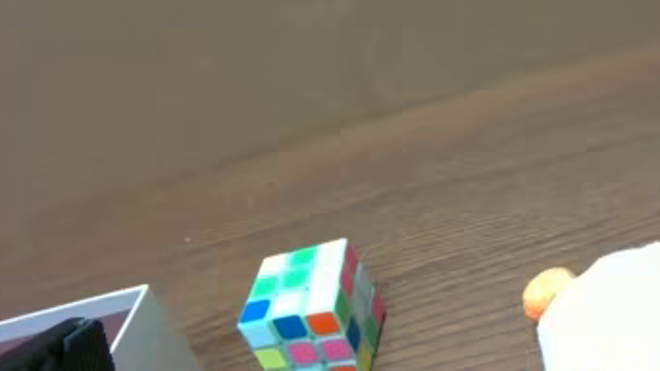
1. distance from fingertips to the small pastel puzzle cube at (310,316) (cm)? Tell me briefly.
About 24.0 centimetres from the small pastel puzzle cube at (310,316).
